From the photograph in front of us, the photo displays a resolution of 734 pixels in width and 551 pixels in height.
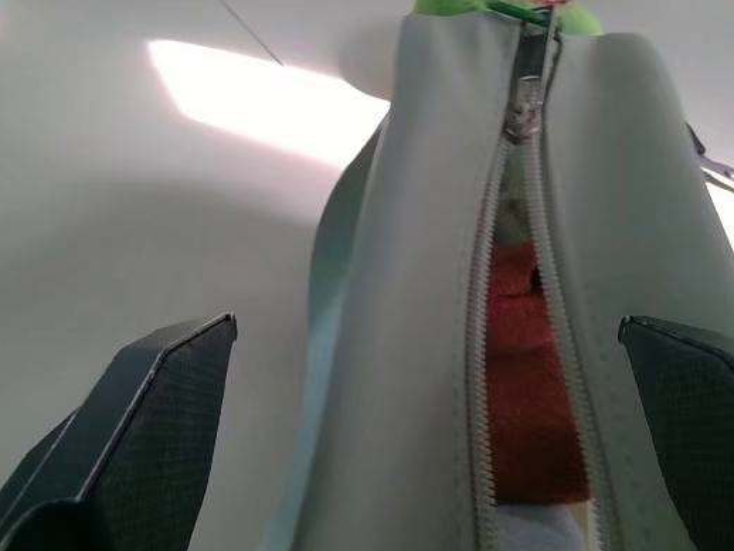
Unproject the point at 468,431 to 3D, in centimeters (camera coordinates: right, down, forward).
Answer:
(1.9, 2.9, 10.1)

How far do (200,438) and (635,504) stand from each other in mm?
67

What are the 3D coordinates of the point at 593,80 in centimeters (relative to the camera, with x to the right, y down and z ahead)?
(5.6, -4.8, 13.8)

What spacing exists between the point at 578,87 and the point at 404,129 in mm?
47

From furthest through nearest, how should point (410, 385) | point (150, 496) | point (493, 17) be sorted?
point (493, 17), point (410, 385), point (150, 496)

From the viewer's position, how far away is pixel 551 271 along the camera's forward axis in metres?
0.118

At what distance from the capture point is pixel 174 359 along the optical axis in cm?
7.5

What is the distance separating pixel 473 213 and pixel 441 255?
0.038 feet

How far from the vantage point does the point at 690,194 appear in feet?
0.388

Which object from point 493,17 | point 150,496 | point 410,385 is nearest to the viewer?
point 150,496

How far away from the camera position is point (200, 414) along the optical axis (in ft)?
0.270

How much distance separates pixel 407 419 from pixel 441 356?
1.4cm

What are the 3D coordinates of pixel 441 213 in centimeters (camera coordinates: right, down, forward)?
(1.6, -1.4, 12.2)

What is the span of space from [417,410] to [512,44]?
0.097m

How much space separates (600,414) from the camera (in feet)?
0.308

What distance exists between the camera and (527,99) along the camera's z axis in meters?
0.133

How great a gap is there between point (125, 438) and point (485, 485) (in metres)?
0.063

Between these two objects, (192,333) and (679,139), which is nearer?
(192,333)

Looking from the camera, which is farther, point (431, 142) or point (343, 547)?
point (431, 142)

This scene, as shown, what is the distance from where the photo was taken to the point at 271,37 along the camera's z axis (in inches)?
15.33

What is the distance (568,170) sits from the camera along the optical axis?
123 millimetres

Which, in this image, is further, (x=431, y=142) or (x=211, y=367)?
(x=431, y=142)

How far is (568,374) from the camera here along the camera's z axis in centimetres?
10.6
